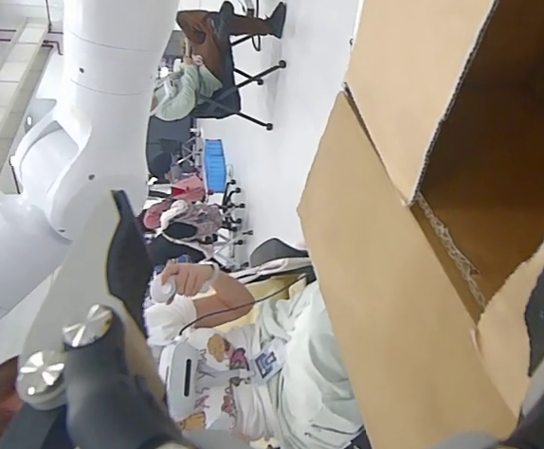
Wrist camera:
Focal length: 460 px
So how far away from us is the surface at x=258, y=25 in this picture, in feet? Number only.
9.8
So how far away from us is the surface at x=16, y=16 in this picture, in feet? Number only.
20.2
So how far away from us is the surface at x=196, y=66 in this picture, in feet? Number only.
10.1
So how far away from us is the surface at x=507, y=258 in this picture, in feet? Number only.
0.7
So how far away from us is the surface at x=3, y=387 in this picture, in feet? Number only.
3.0
